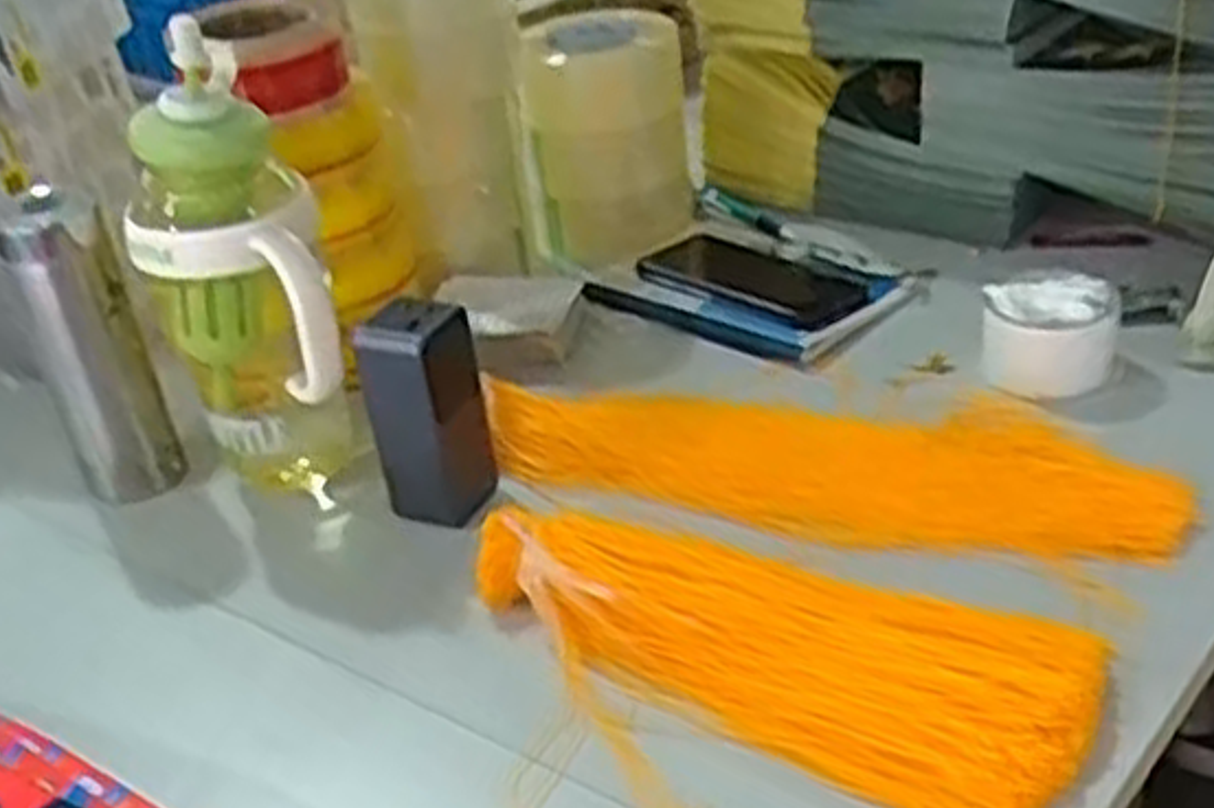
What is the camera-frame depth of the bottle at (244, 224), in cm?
81.9
